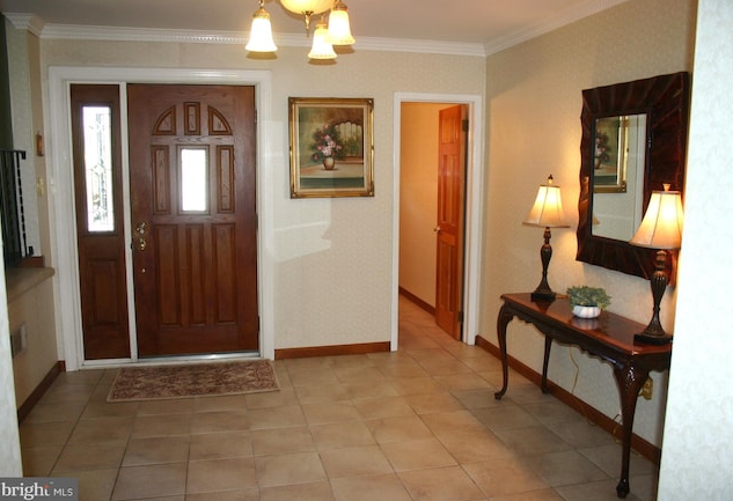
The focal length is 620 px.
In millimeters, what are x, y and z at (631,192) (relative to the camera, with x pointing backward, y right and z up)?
(-3379, 1445, 316)

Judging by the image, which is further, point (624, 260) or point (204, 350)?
point (204, 350)

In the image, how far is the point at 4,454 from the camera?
1.55 metres

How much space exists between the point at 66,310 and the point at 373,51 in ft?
9.96

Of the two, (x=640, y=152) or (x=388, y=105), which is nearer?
(x=640, y=152)

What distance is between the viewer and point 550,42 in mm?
4155

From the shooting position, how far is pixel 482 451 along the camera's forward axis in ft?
11.1

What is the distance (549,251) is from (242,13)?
2.48 meters

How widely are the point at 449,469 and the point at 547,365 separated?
52.6 inches

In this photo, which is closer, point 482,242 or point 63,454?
point 63,454

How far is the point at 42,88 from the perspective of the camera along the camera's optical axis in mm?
4351

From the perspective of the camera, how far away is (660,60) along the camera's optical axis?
318cm

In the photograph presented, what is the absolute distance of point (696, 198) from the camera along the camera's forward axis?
1683 mm

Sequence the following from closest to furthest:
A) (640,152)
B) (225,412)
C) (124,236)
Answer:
(640,152), (225,412), (124,236)

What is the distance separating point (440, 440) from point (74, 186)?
3181 millimetres

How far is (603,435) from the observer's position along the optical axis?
3598 millimetres

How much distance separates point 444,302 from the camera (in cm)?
584

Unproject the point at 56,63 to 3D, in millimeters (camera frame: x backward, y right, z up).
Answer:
(-4370, -2189, 1323)

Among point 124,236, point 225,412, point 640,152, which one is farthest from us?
point 124,236

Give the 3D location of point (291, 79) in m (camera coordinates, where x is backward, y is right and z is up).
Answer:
(-4.70, -0.57, 1.30)

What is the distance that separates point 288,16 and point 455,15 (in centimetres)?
109

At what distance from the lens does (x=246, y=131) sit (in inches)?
188

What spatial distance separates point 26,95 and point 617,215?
3879mm
